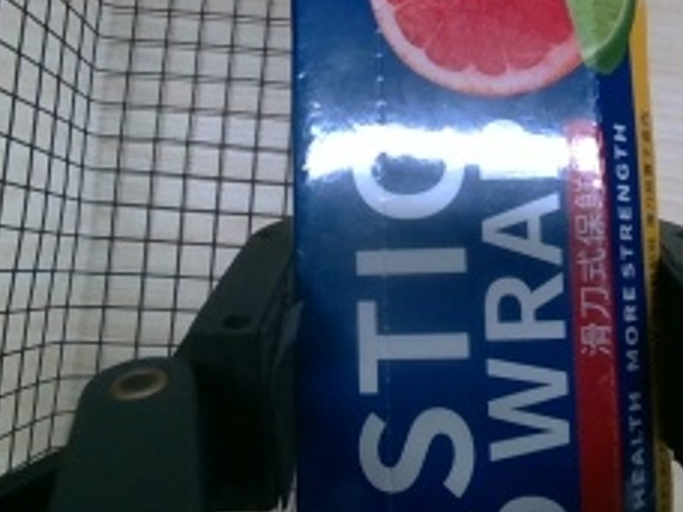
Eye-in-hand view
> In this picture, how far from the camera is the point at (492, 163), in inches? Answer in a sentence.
In this image, the depth of the point at (492, 163) is roughly 3.0 in.
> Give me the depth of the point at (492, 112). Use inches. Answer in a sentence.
Looking through the camera, the point at (492, 112) is about 3.0 in away.
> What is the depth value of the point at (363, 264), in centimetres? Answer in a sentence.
From the lens, the point at (363, 264) is about 7.7 cm away.
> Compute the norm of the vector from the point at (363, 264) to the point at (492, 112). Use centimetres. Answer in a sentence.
A string stretched from the point at (363, 264) to the point at (492, 112) would measure 2.4 cm.
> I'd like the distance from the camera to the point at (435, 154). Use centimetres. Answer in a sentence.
The point at (435, 154) has a depth from the camera of 7.6 cm.
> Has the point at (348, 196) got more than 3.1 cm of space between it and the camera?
yes
